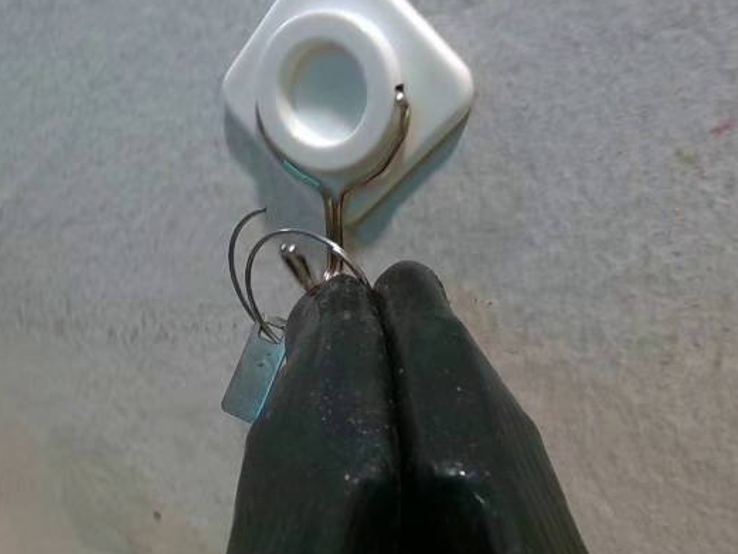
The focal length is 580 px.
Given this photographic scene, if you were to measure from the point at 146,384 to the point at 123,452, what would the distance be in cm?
3.1

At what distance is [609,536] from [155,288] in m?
0.13

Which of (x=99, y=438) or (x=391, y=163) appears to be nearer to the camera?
(x=391, y=163)

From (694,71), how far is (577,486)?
8.5 centimetres

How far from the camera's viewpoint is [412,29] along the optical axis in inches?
4.12

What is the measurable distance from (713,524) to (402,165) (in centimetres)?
9.5

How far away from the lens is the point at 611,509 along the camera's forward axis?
126mm

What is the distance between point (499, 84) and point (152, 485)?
158 millimetres

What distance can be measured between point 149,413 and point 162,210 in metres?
0.07

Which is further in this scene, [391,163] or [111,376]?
[111,376]

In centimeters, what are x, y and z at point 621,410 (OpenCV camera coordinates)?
(5.0, 2.7, 11.7)

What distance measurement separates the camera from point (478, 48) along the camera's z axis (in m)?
0.11

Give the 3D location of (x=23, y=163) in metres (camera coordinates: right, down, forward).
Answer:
(-0.099, -0.032, 0.160)

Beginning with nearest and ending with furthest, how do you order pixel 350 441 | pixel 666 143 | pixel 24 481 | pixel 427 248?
pixel 350 441 → pixel 666 143 → pixel 427 248 → pixel 24 481

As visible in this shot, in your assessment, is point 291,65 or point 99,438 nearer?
point 291,65

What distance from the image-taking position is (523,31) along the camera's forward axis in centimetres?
10.2

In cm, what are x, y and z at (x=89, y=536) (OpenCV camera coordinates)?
(-10.1, 9.3, 20.4)

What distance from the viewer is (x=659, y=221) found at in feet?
0.34

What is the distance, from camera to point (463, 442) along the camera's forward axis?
0.195 ft

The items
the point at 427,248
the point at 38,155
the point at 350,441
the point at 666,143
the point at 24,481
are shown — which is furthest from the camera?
the point at 24,481

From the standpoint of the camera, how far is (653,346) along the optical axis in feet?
0.36

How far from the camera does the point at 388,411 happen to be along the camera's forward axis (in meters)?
0.07

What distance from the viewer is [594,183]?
0.10m
